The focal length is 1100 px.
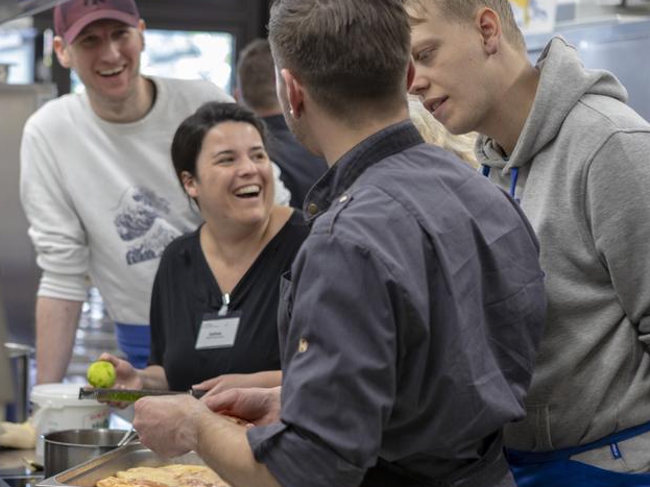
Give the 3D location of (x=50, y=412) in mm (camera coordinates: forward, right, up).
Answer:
(2427, -604, -372)

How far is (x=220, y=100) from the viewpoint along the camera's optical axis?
10.9ft

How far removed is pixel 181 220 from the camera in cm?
323

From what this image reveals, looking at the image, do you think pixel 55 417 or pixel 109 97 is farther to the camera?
pixel 109 97

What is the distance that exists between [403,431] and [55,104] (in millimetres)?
2227

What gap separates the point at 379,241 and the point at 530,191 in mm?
534

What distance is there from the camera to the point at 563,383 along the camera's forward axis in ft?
5.47

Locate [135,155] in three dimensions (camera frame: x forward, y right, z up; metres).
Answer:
(3.20, -0.55, 0.25)

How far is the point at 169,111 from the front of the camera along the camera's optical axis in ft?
10.7

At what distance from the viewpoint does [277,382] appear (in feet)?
8.43

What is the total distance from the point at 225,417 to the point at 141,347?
172 centimetres

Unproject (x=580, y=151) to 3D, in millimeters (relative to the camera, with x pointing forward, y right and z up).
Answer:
(1628, 379, 136)

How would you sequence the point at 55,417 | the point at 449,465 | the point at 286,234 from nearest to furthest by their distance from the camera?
the point at 449,465, the point at 55,417, the point at 286,234

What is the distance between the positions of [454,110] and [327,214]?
0.48 m

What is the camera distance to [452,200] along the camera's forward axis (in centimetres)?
136

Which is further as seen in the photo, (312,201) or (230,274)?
(230,274)

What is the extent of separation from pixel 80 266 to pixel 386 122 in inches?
76.6

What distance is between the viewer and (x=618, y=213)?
1574 mm

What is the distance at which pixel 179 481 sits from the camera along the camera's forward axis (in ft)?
6.69

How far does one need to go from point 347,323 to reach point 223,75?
4742mm

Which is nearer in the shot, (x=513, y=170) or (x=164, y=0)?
(x=513, y=170)

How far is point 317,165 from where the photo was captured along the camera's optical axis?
12.2 ft

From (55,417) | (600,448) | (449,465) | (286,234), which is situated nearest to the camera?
(449,465)
